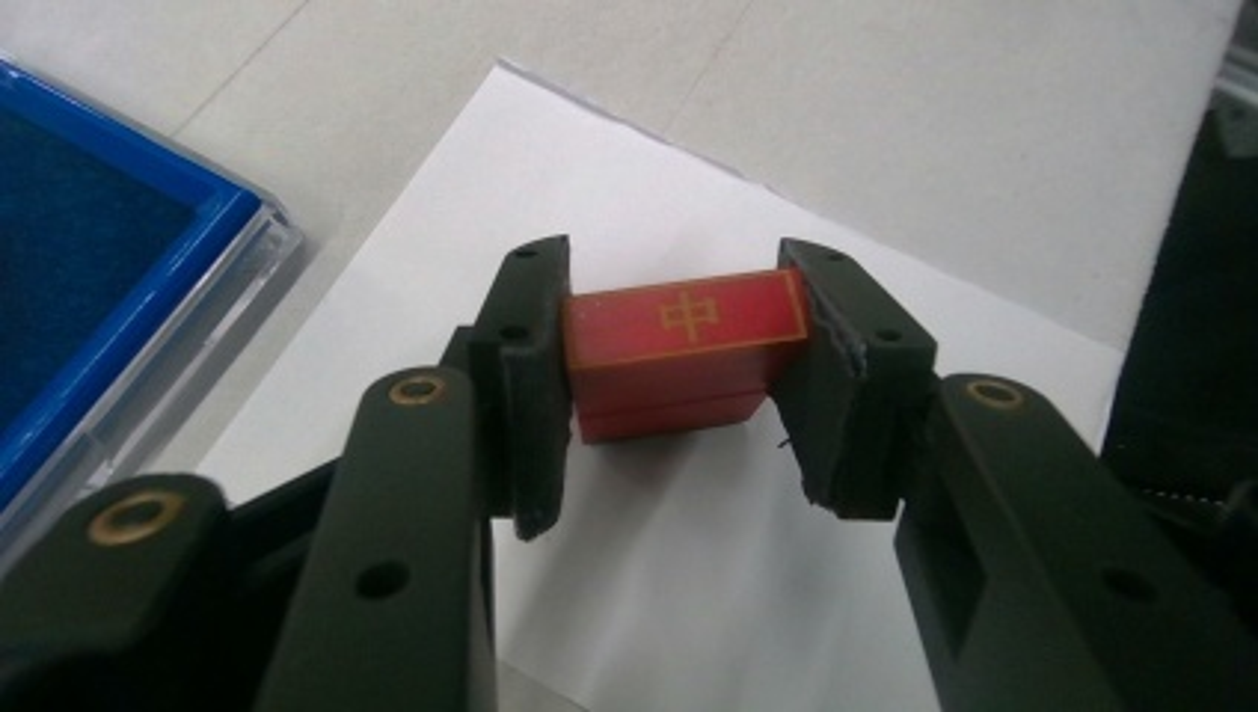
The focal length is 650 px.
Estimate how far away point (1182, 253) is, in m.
0.143
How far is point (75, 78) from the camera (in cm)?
14.4
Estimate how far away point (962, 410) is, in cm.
6.8
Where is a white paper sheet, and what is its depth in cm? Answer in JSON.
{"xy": [701, 597], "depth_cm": 11.4}
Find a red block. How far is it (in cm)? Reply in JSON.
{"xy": [677, 348], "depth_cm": 7.7}
